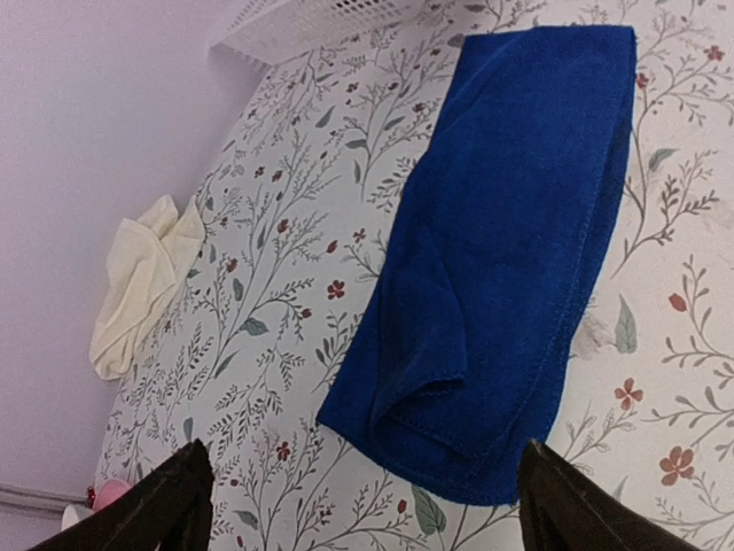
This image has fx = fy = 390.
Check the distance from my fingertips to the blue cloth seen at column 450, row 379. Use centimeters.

11.5

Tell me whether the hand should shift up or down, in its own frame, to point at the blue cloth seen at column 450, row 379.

down

